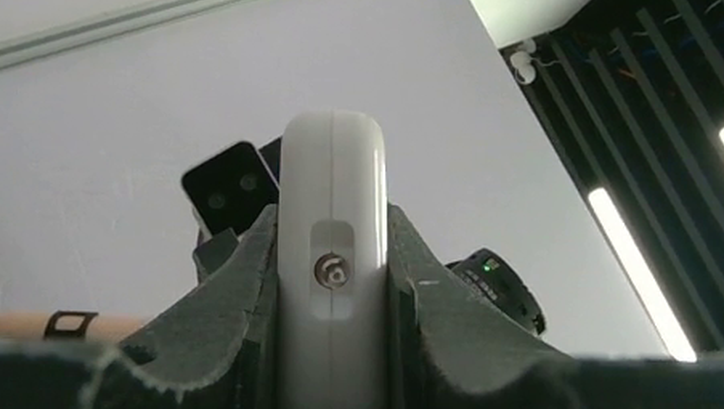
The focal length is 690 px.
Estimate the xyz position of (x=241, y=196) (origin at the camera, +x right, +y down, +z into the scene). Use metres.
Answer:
(-0.061, -0.005, 0.352)

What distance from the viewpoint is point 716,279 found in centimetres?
245.3

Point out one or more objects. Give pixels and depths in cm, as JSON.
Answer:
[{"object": "remote", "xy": [333, 286], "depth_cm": 10.6}]

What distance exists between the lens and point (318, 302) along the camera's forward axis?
0.11m

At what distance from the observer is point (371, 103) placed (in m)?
1.02

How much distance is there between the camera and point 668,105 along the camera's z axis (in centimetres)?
233.4

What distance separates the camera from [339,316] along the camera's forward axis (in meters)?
0.10

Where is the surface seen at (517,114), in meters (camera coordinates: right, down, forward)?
(0.242, -0.142, 1.076)

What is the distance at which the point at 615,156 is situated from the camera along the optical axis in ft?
8.53

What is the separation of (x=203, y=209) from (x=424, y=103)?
0.73 meters

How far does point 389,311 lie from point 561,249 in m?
0.96

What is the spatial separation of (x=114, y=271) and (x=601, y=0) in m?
2.06

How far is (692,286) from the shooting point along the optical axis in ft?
8.36

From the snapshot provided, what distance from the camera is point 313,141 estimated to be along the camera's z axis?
10.9cm

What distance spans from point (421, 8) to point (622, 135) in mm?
1750

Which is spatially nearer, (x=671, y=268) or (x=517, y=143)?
(x=517, y=143)

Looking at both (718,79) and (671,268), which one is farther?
(671,268)
